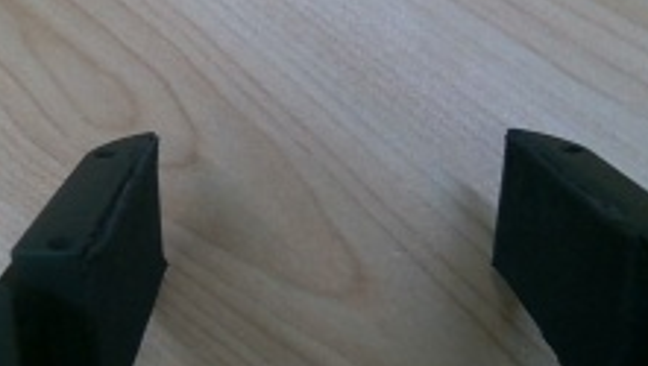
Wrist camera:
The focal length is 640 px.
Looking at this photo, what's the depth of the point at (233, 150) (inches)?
About 4.7 in.

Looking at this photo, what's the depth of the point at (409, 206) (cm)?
About 11.8 cm.

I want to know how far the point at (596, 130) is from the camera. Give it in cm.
About 12.2 cm.

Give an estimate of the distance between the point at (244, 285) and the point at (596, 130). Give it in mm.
About 71 mm.

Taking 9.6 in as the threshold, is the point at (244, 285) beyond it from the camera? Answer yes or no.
No.

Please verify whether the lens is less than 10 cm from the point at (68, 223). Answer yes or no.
Yes.

